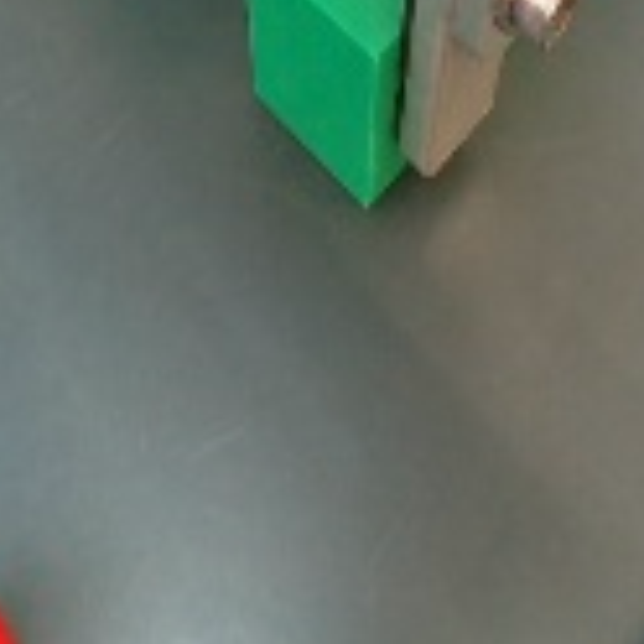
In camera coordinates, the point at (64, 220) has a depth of 0.144 m.
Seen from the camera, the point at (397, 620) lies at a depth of 0.119 m.
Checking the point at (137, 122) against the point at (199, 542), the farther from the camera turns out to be the point at (137, 122).
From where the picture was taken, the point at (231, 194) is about 0.147 m away.
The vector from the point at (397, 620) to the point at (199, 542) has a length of 0.030 m.
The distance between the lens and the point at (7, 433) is 0.129 m.
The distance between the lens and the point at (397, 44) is 0.133 m.
